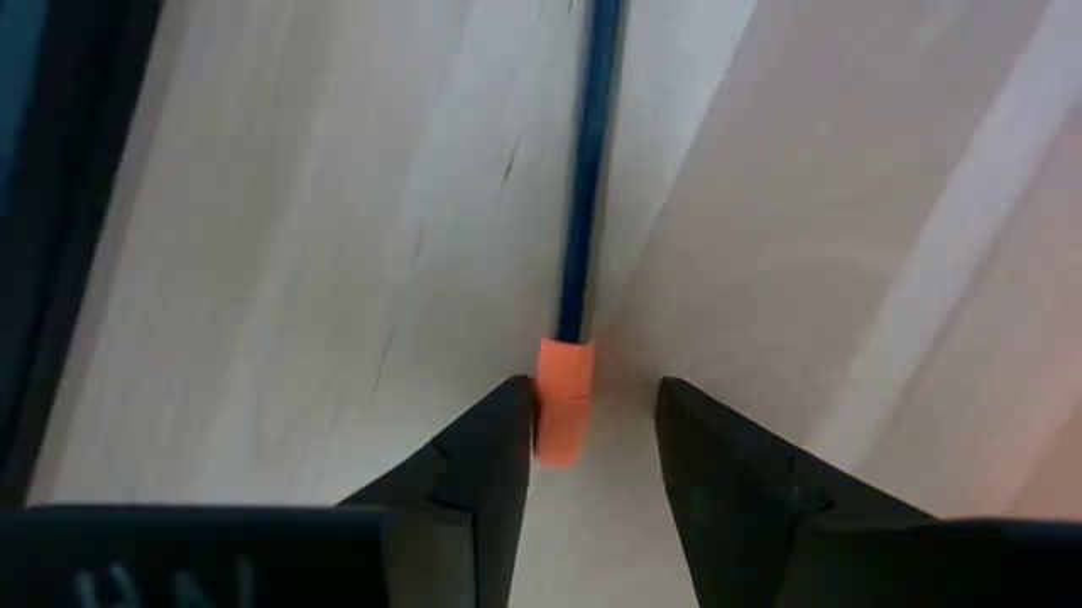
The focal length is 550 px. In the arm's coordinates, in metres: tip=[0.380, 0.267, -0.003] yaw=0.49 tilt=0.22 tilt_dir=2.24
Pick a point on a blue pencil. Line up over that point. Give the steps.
Blue pencil: at (577, 289)
Spot straight below the gripper: (597, 405)
Gap right in the image ≈ -0.004 m
Gap up in the image ≈ 0.024 m
Image right, in the arm's axes = (cos(yaw), sin(yaw)) = (cos(0.49), sin(0.49)) = (0.882, 0.471)
Image up, in the arm's axes = (-sin(yaw), cos(yaw)) = (-0.471, 0.882)
Move = gap right · image right + gap up · image up = -0.004 · (0.882, 0.471) + 0.024 · (-0.471, 0.882) = (-0.015, 0.019) m
Goal = tip + move = (0.380, 0.267) + (-0.015, 0.019) = (0.365, 0.286) m
Length of the move = √((-0.015)² + 0.019²) = 0.024 m
Lined up before moving (within 0.02 m)? 0.024 ≥ 0.02, so no
